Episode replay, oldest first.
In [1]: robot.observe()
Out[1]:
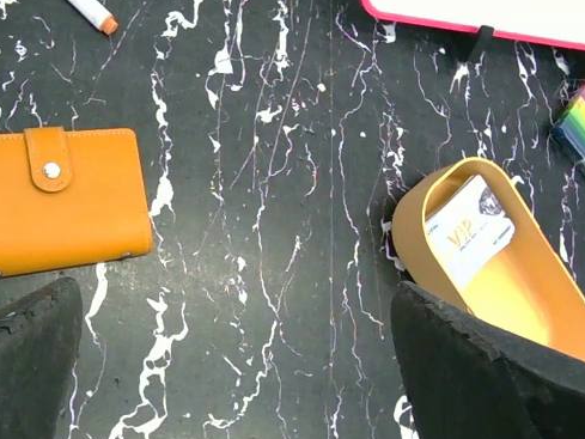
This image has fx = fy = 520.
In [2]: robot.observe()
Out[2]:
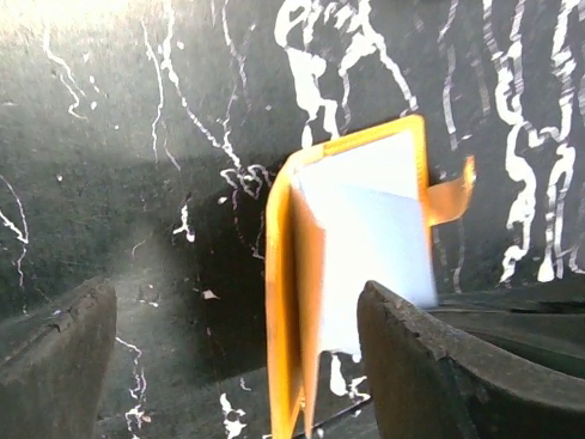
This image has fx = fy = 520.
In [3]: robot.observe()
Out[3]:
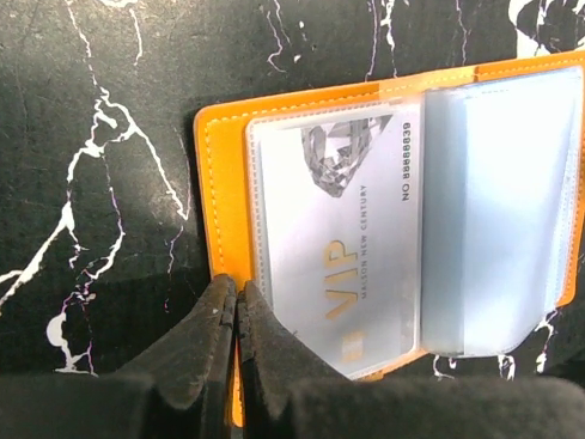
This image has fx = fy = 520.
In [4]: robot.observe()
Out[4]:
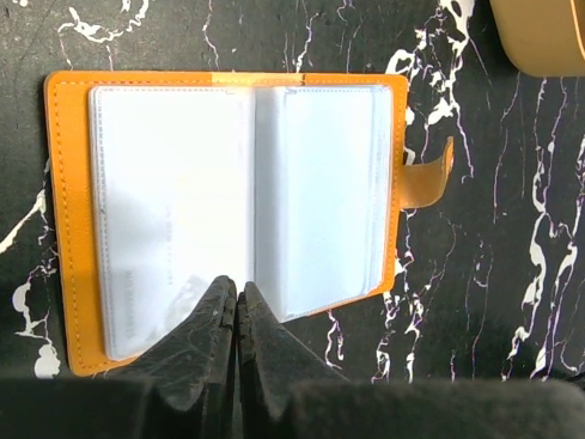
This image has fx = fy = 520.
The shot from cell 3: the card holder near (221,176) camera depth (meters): 0.141
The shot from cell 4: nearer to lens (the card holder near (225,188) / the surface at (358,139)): card holder near (225,188)
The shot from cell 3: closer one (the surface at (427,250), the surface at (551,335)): surface at (427,250)
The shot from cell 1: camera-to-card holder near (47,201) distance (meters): 0.278
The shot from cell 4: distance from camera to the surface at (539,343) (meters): 0.382
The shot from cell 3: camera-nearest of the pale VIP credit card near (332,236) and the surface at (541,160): pale VIP credit card near (332,236)
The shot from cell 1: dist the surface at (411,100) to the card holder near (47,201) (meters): 0.300
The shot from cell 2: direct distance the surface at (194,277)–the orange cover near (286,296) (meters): 0.050
